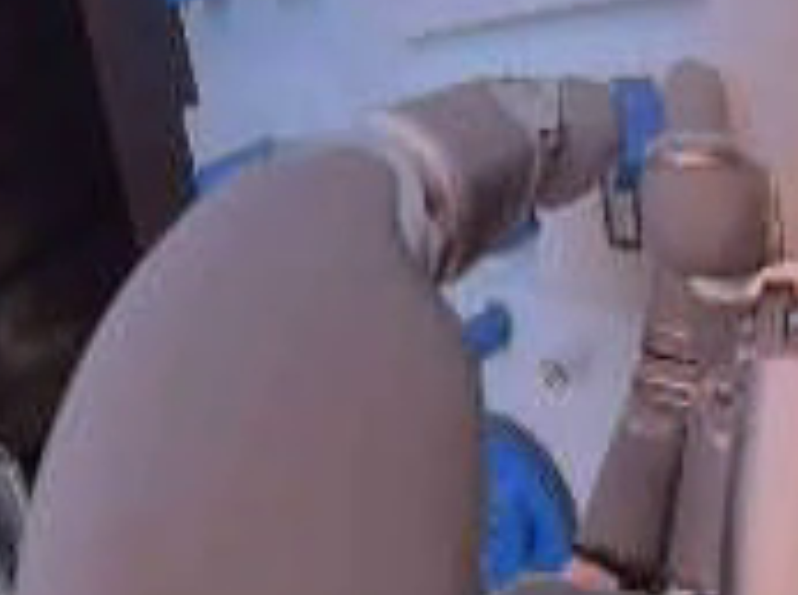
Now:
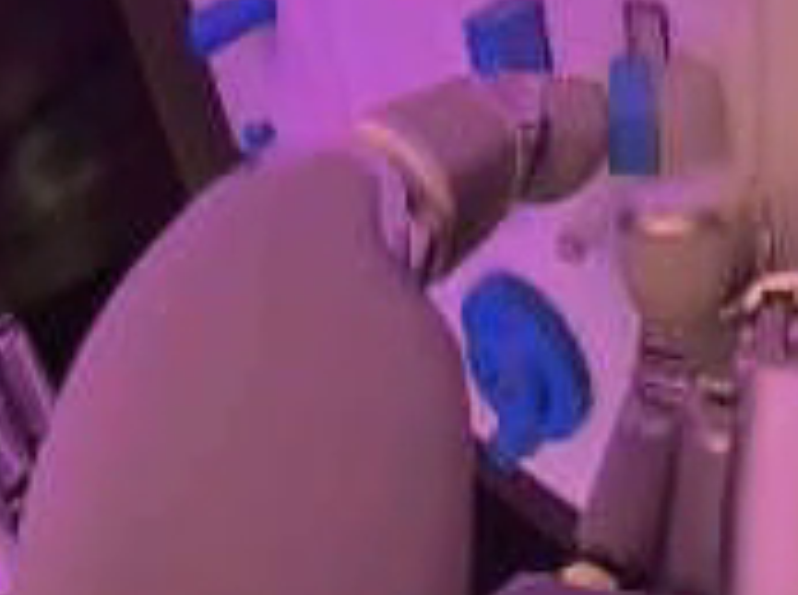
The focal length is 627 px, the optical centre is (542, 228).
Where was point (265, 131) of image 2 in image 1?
hidden
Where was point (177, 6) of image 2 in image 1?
[179, 164]
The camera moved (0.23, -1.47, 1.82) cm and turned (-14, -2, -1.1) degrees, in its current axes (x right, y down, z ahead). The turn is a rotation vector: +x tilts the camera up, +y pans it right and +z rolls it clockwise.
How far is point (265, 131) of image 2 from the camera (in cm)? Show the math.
Match in image 1: hidden, so can't triangulate
Depth by eye ≈ 30.5 cm
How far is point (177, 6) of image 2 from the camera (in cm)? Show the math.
Match in image 1: (179, 164)
Lens distortion: too large to triangulate
Depth by eye ≈ 37.4 cm
